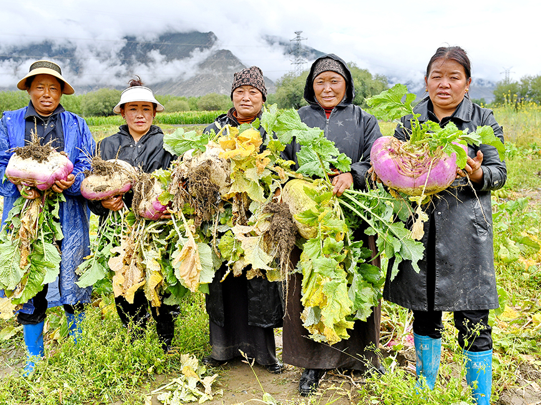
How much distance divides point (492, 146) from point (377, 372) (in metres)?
1.50

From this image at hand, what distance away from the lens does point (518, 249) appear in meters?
4.26

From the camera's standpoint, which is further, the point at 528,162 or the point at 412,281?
the point at 528,162

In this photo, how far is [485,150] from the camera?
2298mm

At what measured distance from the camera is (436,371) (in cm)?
261

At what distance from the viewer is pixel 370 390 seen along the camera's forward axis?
2.64 m

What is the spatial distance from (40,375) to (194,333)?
113cm

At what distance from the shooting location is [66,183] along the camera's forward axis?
269 cm

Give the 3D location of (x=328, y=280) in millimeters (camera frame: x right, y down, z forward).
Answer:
(304, 408, 2088)

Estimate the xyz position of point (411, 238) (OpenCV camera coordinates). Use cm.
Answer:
(77, 20, 219)

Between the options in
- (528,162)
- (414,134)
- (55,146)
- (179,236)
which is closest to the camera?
(414,134)

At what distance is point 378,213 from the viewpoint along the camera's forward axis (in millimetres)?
2320

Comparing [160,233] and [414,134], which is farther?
[160,233]

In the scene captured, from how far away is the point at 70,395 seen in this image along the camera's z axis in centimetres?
259

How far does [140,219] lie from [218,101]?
241 feet

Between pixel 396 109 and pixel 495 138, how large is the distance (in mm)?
510

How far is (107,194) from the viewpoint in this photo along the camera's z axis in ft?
8.54

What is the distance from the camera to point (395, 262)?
7.51 ft

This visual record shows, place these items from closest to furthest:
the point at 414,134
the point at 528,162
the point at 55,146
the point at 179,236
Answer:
the point at 414,134 → the point at 179,236 → the point at 55,146 → the point at 528,162

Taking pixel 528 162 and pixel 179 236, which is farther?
pixel 528 162

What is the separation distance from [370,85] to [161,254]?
73791 millimetres

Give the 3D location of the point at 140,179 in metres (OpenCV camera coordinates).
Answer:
(-0.88, -0.15, 2.65)

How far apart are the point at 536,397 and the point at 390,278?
135 centimetres
